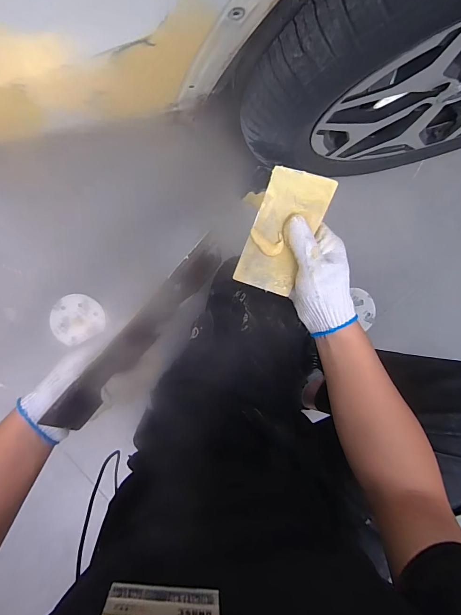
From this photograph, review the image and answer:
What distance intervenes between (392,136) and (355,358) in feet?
1.721

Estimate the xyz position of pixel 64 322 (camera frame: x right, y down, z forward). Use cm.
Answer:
(-38.7, 3.4, 81.2)

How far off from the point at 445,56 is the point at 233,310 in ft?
1.460

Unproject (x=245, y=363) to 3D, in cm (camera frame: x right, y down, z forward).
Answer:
(2.5, 9.1, 57.1)

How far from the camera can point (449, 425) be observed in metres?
0.477

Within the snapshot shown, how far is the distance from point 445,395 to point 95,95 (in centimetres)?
57.8

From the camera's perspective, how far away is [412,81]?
48.5 cm

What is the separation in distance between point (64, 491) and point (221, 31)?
0.924 m

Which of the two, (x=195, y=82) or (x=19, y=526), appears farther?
(x=19, y=526)

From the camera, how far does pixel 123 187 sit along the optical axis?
78.4 centimetres

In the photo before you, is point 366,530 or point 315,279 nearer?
point 315,279

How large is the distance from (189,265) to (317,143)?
41.6cm

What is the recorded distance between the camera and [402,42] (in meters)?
0.379

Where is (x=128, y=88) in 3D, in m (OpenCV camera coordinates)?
(-0.104, -0.223, 0.352)

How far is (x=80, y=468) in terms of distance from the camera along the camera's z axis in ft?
2.721

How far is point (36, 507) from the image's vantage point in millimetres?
795

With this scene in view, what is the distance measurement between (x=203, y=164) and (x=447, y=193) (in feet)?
2.397

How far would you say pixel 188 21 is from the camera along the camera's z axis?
0.275m

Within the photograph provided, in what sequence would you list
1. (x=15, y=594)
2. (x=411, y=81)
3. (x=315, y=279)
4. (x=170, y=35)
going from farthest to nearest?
(x=15, y=594), (x=411, y=81), (x=315, y=279), (x=170, y=35)

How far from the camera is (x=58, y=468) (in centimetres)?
82.8

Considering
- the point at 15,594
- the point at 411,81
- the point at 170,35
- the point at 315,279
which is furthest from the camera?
the point at 15,594

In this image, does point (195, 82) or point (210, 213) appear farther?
point (210, 213)

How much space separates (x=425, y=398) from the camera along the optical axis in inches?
20.13
